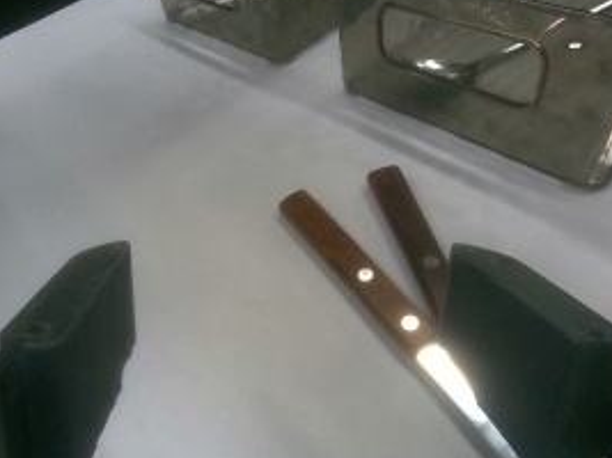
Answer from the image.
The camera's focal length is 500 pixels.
Tell me how far it is between the spot at pixel (539, 133) and the spot at pixel (248, 101).
(A) 16.6 centimetres
(B) 41.5 centimetres
(C) 26.3 centimetres
A

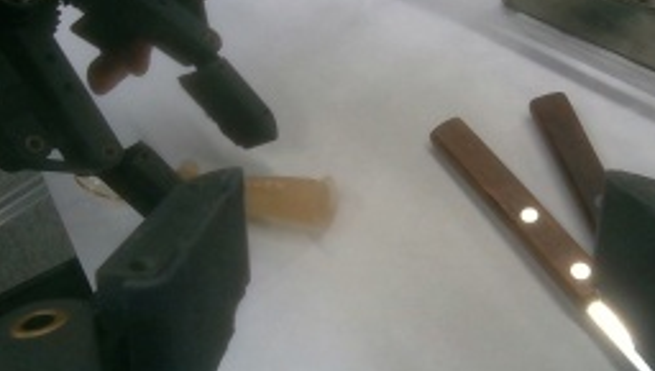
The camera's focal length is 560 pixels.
Tell me how far it is between the spot at pixel (351, 37) and the spot at pixel (205, 303).
(A) 24.9 centimetres
(B) 40.4 centimetres
A

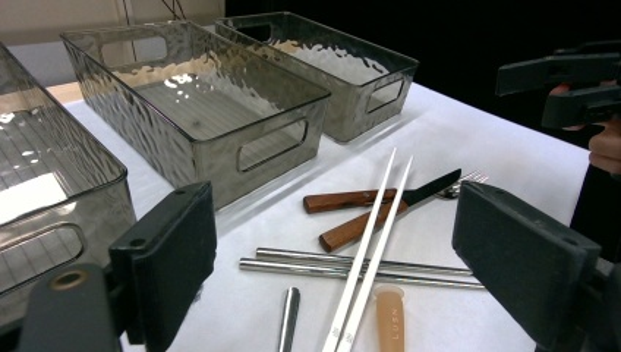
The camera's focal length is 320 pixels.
Tell me how far it is between the spot at pixel (344, 145) and the spot at pixel (422, 267).
(A) 32.9 centimetres
(B) 61.5 centimetres
(C) 9.4 centimetres
(D) 17.6 centimetres
D

